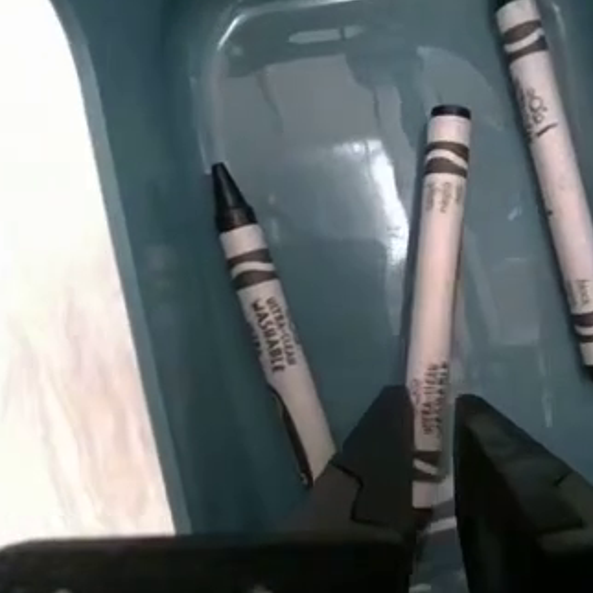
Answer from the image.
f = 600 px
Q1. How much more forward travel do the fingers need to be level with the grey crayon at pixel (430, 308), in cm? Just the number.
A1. 1.3

